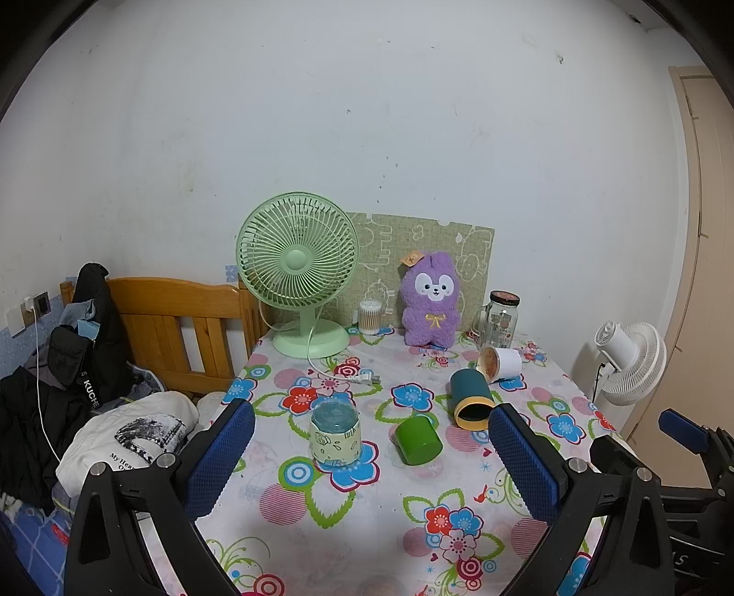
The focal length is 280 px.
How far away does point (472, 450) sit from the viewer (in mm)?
352

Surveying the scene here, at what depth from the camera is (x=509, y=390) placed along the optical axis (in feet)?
1.611

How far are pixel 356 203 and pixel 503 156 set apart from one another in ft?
1.321

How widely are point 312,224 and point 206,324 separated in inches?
18.12

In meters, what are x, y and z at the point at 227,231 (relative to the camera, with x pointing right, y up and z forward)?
(-0.360, 0.224, 0.627)

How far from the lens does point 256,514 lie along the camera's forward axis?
24.1 centimetres

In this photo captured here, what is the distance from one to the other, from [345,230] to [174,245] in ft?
1.735

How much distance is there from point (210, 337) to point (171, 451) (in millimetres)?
361

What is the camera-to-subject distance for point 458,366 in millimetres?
572

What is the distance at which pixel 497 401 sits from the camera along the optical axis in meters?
0.459

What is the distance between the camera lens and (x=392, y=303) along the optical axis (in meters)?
0.718

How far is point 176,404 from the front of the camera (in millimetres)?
541

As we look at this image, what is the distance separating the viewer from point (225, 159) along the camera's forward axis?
55.5 cm

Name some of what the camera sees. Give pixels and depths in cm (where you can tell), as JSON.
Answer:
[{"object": "purple plush toy", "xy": [431, 300], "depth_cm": 61.5}, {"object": "tabletop", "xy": [367, 527], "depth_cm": 24.4}, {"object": "green cup", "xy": [416, 439], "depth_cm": 32.1}, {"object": "patterned cup", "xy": [335, 436], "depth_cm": 29.9}, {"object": "white cup", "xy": [503, 363], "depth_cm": 48.3}, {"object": "glass jar", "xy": [500, 320]}]

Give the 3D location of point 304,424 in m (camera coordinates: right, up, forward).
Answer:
(-0.096, -0.157, 0.393)

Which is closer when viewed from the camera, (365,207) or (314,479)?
(314,479)

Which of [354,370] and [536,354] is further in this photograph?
[536,354]

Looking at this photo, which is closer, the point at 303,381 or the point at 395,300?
the point at 303,381
